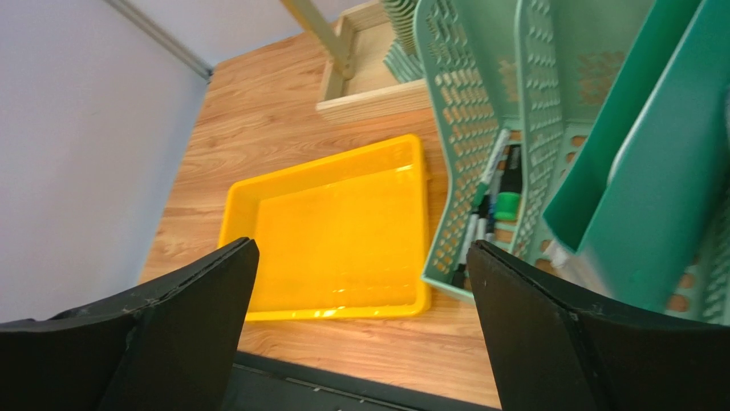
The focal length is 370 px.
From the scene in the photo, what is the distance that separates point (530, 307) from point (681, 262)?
356 mm

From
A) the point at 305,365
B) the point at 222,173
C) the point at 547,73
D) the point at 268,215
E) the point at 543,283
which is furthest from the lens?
the point at 222,173

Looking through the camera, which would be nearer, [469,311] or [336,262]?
[469,311]

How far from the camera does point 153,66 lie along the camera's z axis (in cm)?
95.5

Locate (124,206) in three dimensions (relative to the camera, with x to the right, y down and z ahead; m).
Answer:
(-0.570, 0.005, 0.881)

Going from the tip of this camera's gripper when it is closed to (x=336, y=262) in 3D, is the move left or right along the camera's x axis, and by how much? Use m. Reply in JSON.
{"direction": "left", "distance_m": 0.036}

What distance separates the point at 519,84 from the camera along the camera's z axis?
0.278 m

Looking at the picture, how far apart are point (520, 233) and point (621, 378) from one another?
0.362m

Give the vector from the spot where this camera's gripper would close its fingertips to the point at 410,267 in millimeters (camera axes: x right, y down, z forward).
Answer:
(70, 70, 357)

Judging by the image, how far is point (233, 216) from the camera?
2.173ft

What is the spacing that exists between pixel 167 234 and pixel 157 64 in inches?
18.44

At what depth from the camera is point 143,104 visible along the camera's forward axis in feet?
3.051

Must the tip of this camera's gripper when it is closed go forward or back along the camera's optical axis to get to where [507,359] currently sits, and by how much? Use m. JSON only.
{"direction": "back", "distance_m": 0.042}

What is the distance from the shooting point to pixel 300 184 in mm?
646

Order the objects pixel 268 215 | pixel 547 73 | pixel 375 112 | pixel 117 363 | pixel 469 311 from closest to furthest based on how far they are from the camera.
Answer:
pixel 117 363
pixel 547 73
pixel 469 311
pixel 375 112
pixel 268 215

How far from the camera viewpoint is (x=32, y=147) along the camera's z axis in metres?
0.735

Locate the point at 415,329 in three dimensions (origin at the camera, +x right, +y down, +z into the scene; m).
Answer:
(0.071, 0.161, 0.475)

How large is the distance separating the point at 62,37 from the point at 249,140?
1.491ft

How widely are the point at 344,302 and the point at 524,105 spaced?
0.364 metres

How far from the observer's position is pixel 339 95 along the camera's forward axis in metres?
0.695

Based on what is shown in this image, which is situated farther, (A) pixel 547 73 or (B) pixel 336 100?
(B) pixel 336 100

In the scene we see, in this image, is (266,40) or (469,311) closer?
(469,311)

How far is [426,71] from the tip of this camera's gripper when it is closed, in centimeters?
22.6

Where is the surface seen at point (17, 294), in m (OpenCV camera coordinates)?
(-0.665, 0.175, 0.706)

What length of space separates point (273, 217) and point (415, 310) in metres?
0.355

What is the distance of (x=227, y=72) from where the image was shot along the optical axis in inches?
38.69

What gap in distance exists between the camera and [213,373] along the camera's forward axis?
110mm
